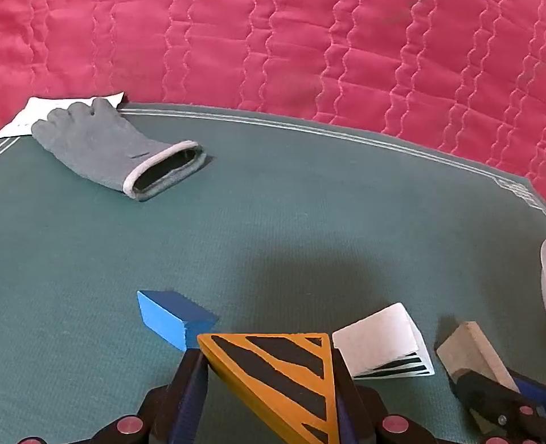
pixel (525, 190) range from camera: 0.44 metres
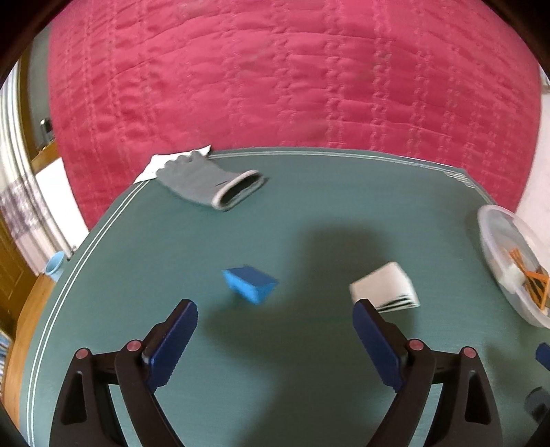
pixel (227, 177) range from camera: 0.29 metres
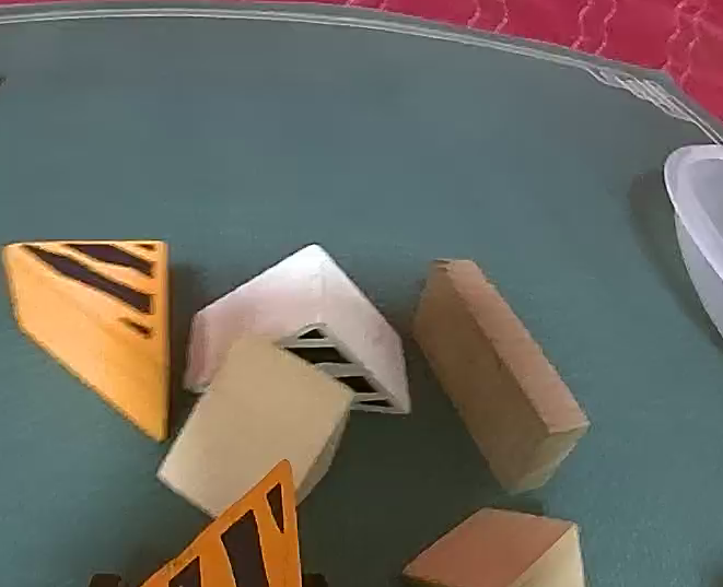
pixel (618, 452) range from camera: 0.18 metres
